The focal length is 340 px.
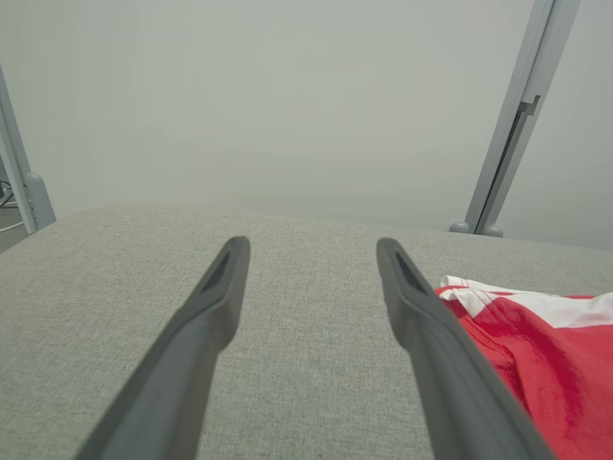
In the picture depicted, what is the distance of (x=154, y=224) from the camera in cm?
37.7

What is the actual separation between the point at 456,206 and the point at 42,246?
2.143ft

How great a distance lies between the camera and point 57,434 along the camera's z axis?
0.175 m

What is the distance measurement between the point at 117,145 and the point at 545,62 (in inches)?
31.71

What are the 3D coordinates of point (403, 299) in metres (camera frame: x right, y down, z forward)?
(0.024, 0.017, 0.080)

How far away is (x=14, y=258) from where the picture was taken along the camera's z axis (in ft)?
1.054

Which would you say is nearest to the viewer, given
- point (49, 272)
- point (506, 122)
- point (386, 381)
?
point (386, 381)

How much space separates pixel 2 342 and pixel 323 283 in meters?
0.227

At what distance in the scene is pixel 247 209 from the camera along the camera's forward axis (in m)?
0.727

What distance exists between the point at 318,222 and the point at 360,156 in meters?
0.290

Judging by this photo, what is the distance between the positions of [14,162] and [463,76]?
1.048 metres

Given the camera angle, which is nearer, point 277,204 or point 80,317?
point 80,317

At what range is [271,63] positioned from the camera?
1.898ft

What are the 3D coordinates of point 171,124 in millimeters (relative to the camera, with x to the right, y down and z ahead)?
(-260, -206, 657)

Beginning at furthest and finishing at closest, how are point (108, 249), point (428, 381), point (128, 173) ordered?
point (128, 173) → point (108, 249) → point (428, 381)

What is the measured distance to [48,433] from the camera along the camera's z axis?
175 mm

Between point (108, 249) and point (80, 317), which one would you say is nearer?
point (80, 317)

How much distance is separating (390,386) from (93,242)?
0.308 metres

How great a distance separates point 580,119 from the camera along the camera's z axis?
54.6 centimetres

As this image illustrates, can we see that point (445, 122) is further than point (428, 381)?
Yes

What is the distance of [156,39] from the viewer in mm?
584

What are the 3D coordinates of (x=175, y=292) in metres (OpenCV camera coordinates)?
(-0.103, 0.050, 0.270)

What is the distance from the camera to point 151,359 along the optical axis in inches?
2.58
